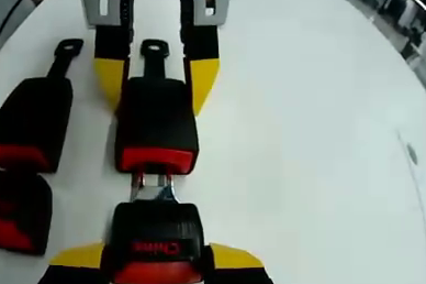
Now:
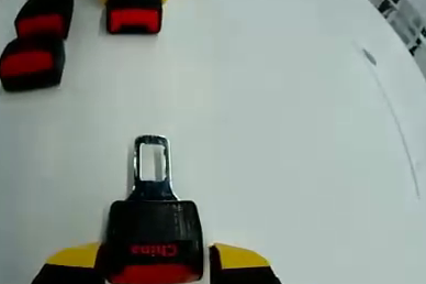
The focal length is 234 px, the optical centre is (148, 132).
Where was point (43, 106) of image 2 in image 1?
[26, 270]
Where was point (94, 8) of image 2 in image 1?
[101, 111]
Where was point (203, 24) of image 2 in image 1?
[245, 149]
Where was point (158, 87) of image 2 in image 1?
hidden
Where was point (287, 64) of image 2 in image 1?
[333, 202]
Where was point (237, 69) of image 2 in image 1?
[277, 228]
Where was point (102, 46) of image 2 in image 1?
[104, 189]
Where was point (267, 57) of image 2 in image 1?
[314, 198]
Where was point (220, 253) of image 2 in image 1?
on the gripper
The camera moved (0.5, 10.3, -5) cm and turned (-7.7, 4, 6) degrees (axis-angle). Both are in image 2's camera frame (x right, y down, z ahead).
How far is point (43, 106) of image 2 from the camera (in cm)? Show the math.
In image 1: (26, 270)
Lens distortion: too large to triangulate
Estimated depth ≈ 17.3 cm
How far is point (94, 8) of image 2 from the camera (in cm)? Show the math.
In image 1: (101, 111)
Lens distortion: too large to triangulate
Estimated depth ≈ 23.6 cm
